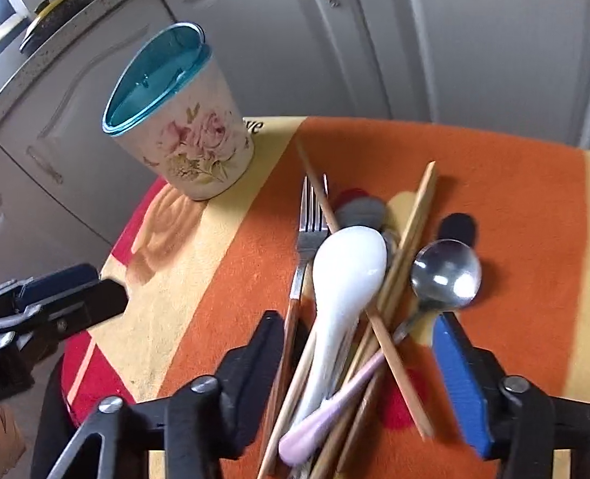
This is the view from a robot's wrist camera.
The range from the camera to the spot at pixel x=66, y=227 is 574mm.
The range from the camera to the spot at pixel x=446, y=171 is 223mm.
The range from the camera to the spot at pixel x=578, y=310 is 135mm.
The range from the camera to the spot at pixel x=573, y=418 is 50mm.
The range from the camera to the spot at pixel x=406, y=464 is 139mm.
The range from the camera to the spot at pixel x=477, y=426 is 62mm.
